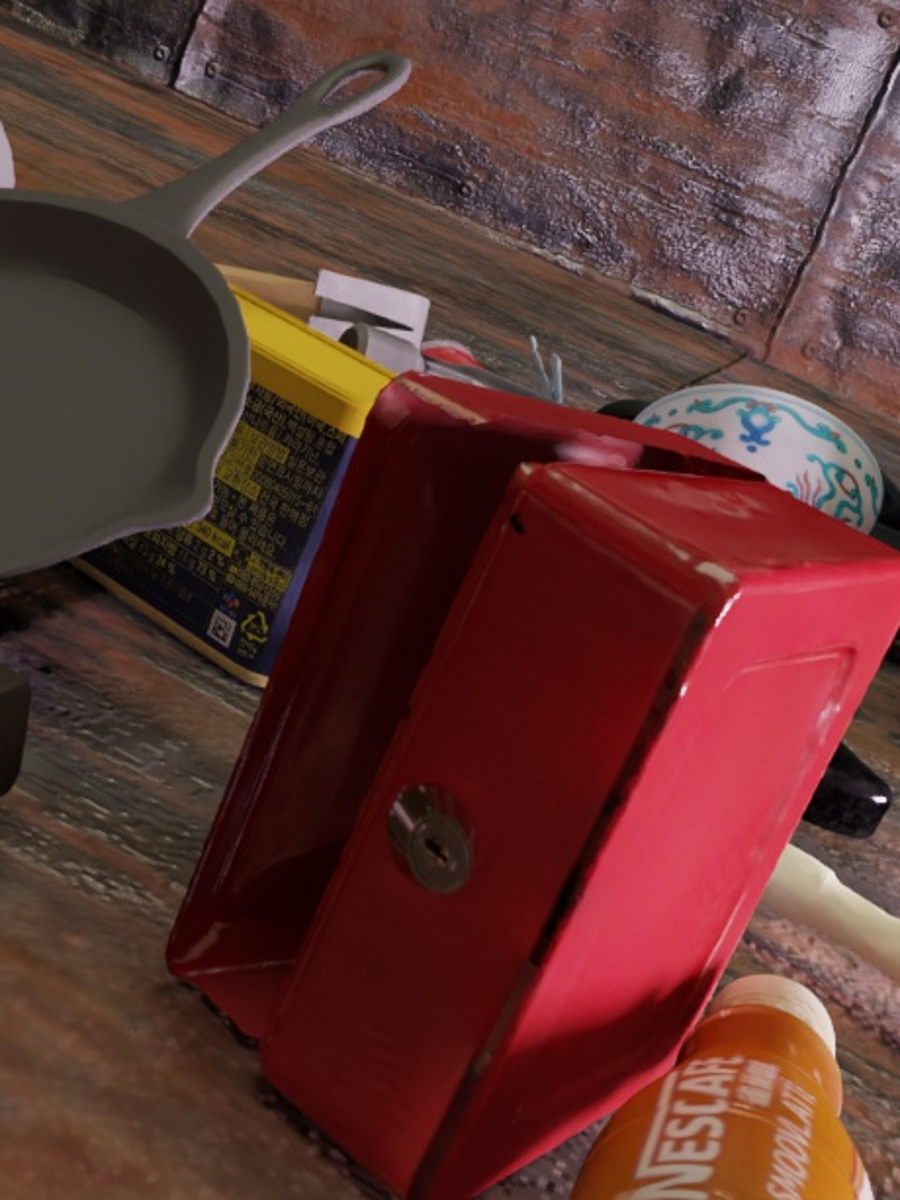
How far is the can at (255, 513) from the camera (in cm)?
64.0
